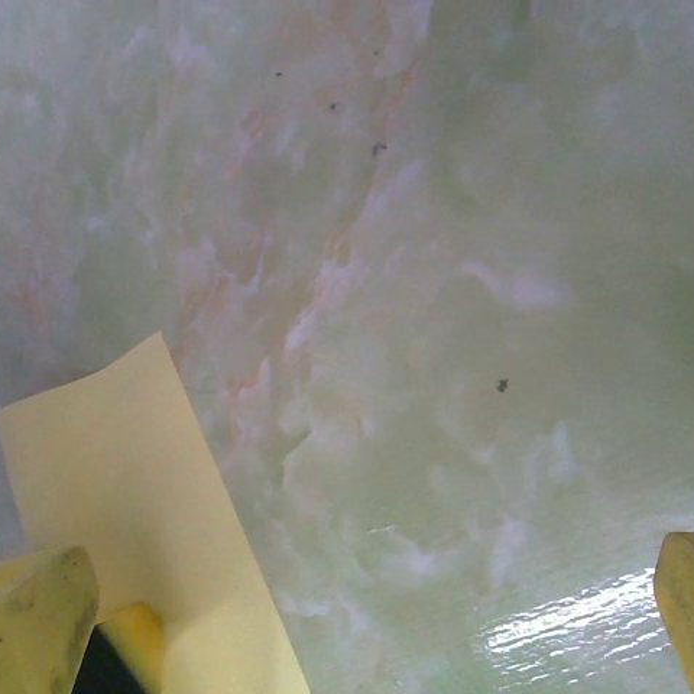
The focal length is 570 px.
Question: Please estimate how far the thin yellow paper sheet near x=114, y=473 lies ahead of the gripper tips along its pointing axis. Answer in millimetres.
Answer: Approx. 135 millimetres

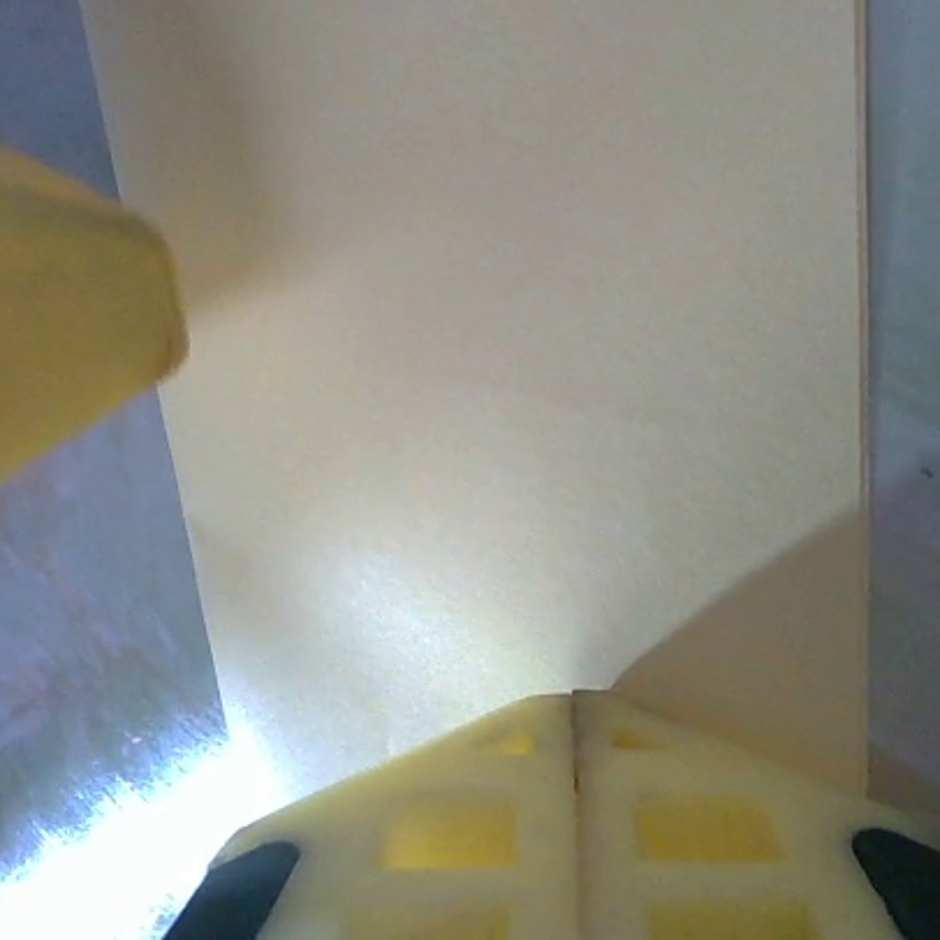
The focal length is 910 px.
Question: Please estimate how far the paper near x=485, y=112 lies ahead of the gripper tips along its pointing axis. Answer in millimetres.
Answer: Approx. 17 millimetres

